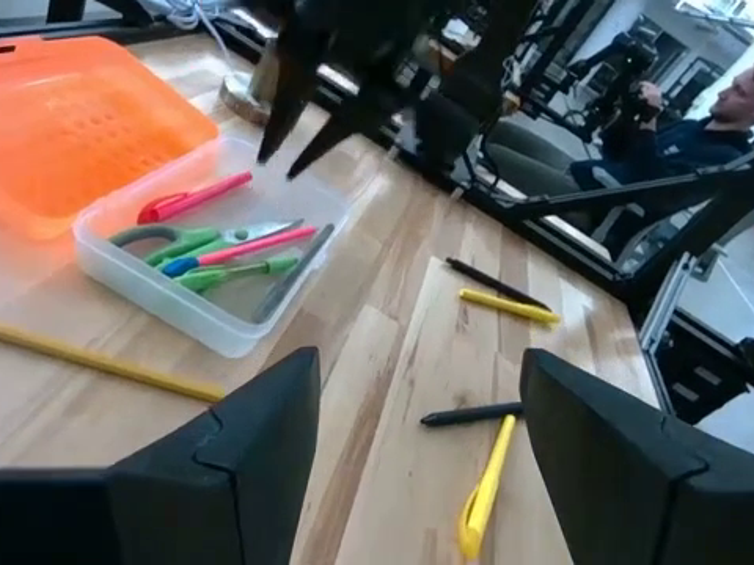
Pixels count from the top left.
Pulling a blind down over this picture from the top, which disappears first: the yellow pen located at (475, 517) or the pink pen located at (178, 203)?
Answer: The pink pen
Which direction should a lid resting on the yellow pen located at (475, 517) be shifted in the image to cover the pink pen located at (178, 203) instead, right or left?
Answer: Left
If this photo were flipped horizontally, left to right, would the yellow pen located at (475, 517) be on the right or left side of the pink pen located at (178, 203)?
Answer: Left
